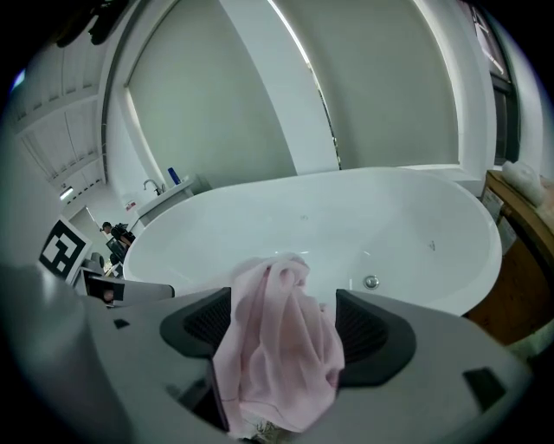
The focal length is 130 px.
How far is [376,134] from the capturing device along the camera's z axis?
0.496 metres

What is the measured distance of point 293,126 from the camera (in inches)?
19.69

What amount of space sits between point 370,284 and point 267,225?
614 millimetres

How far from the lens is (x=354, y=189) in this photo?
20.96 inches

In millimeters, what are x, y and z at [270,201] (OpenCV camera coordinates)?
(-48, -139, 707)

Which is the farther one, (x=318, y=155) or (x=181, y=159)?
(x=181, y=159)

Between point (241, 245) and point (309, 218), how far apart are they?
477 mm

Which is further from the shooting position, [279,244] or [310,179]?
[279,244]

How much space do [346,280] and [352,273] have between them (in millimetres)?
46

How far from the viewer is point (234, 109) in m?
0.624

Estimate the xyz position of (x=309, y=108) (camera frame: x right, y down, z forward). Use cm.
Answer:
(12.7, -49.5, 43.2)

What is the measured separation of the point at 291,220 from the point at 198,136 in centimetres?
96.3

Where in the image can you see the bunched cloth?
(277,346)

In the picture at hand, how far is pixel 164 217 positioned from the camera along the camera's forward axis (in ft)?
2.066

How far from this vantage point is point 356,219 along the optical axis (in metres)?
0.580

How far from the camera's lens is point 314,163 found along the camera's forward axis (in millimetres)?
570

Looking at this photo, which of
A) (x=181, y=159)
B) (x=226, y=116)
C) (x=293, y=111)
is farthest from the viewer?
(x=181, y=159)

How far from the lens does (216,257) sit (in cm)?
81.3
